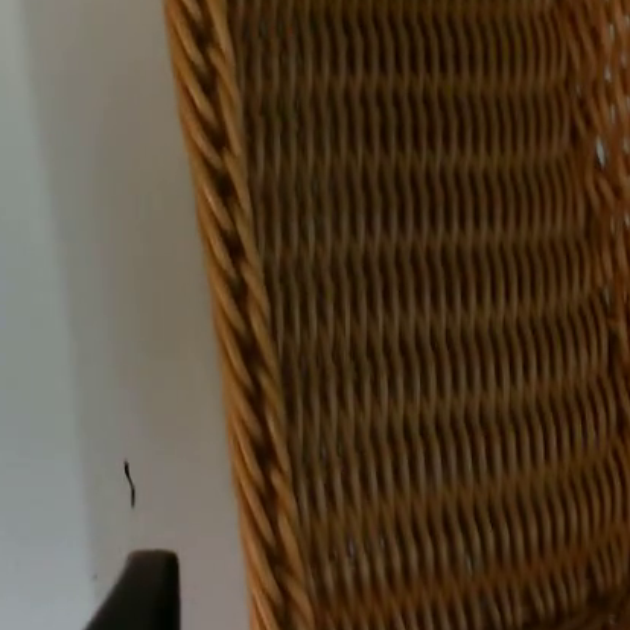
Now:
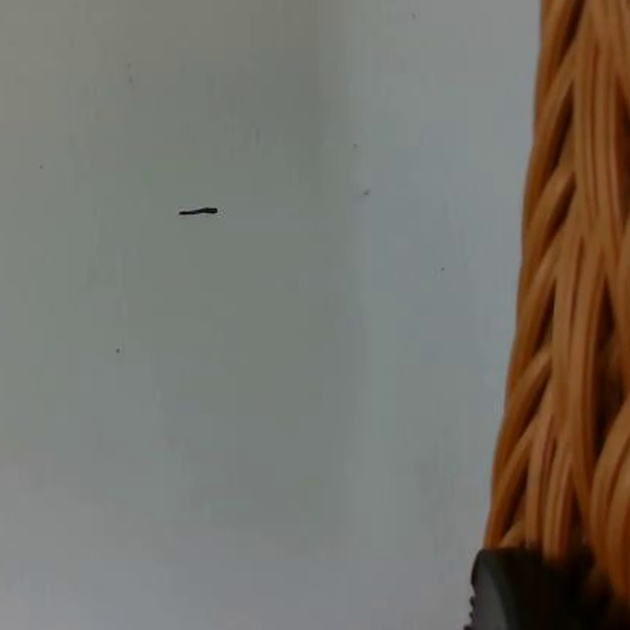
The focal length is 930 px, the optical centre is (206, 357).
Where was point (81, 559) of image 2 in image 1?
out of view
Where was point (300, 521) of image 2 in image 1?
out of view
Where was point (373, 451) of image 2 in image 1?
out of view
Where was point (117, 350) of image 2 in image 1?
out of view
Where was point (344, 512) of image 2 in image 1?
out of view
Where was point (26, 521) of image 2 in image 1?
out of view
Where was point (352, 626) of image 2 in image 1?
out of view
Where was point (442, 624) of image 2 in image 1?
out of view
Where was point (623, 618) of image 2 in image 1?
on the gripper
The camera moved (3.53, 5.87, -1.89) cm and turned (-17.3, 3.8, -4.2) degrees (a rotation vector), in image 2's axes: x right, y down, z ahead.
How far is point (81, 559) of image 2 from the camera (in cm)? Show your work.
Same point in image 1: out of view, so can't triangulate
Depth by eye ≈ 33.9 cm
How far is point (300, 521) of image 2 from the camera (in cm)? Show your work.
Same point in image 1: out of view, so can't triangulate
Depth by eye ≈ 37.1 cm
